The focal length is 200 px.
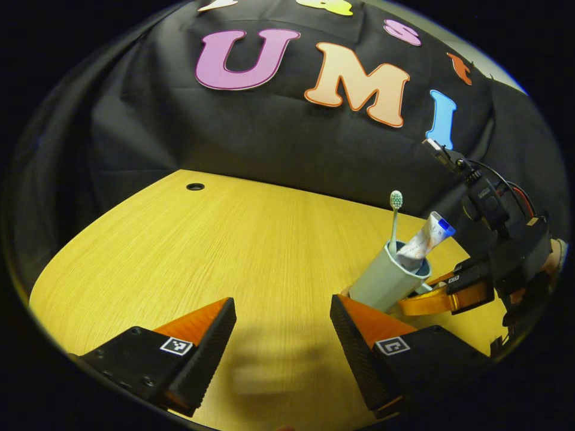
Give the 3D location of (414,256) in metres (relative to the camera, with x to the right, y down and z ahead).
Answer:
(0.148, 0.053, 0.183)

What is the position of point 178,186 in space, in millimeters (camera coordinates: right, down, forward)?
(-295, -91, 456)

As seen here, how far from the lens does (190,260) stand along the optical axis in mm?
247

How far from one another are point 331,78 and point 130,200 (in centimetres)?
67.0

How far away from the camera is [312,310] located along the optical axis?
21.5cm

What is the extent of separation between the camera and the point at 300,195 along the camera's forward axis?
580mm

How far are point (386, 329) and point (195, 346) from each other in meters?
0.109

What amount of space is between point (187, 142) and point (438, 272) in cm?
82.8

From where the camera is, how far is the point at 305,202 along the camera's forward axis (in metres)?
0.536

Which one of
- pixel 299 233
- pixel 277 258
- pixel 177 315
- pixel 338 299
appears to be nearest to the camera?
pixel 338 299

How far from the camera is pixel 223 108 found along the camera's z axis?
1.522ft

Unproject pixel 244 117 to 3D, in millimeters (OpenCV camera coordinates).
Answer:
(-127, -329, 488)

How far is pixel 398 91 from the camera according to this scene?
1.459 ft

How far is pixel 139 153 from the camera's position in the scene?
44.6 centimetres

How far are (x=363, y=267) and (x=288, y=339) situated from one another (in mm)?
208

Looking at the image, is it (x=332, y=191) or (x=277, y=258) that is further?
(x=332, y=191)

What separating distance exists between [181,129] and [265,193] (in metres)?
0.365

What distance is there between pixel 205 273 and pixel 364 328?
0.701 ft

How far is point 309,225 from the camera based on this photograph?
0.419 meters

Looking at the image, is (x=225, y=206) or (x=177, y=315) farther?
(x=225, y=206)

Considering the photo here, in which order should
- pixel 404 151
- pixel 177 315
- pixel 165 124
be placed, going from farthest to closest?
pixel 404 151, pixel 165 124, pixel 177 315

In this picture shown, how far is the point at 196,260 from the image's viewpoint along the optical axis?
250 millimetres

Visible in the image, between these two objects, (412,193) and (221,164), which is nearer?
(221,164)
